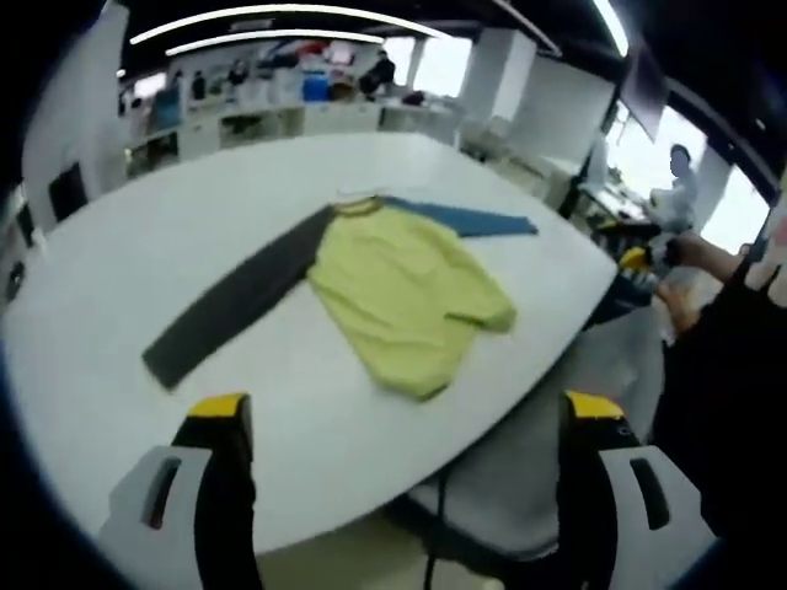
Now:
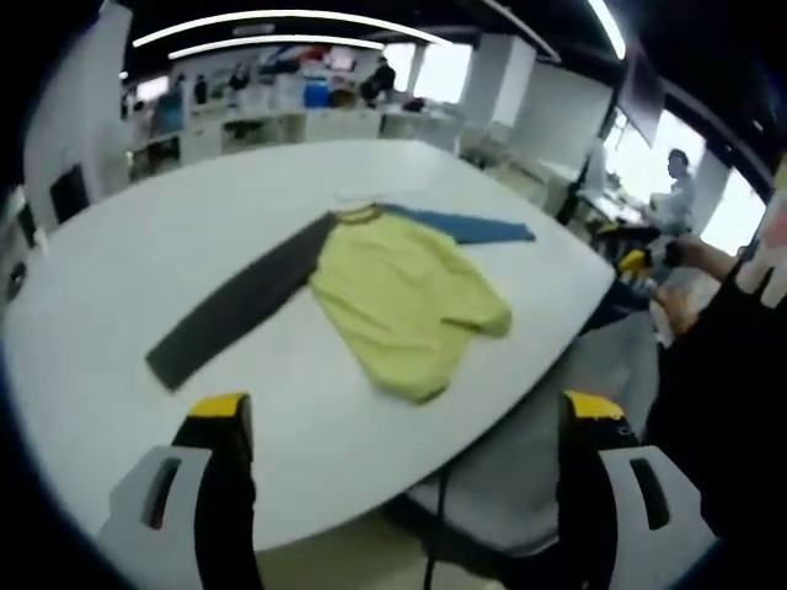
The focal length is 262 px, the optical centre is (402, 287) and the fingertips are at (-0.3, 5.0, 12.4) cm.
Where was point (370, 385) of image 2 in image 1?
[372, 383]
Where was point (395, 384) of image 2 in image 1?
[398, 383]
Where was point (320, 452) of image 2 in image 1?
[320, 453]
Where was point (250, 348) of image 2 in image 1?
[248, 345]
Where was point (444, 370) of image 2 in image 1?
[447, 368]
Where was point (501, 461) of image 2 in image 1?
[503, 461]
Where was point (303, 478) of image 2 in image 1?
[303, 479]
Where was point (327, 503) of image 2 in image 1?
[328, 504]
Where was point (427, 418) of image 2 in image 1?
[429, 417]
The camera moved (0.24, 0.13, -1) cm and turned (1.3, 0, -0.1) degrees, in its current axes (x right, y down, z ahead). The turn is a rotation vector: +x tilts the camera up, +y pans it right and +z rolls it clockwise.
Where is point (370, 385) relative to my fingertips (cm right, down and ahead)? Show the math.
In image 1: (372, 383)
Lens distortion: small
Corrected for the turn = (372, 383) rotated by (-1.3, 0, 0.1) degrees = (372, 390)
Shift in y = 390 − 385 = 5 px, too small to triangulate
Depth ≈ 30.5 cm
Right of the camera ≈ -4.0 cm
Down from the camera ≈ 12.0 cm
Offset = (right, down, depth) − fingertips = (-4.0, 12.0, 30.5) − (-0.3, 5.0, 12.4) = (-3.7, 7.0, 18.1) cm
Would closing now pinch that exact spot? no
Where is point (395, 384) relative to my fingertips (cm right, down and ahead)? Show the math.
In image 1: (398, 383)
Lens distortion: small
Corrected for the turn = (398, 383) rotated by (-1.3, 0, 0.1) degrees = (398, 390)
Shift in y = 390 − 384 = 6 px, too small to triangulate
Depth ≈ 30.8 cm
Right of the camera ≈ -0.9 cm
Down from the camera ≈ 12.0 cm
Offset = (right, down, depth) − fingertips = (-0.9, 12.0, 30.8) − (-0.3, 5.0, 12.4) = (-0.6, 7.0, 18.4) cm
Would closing now pinch that exact spot? no
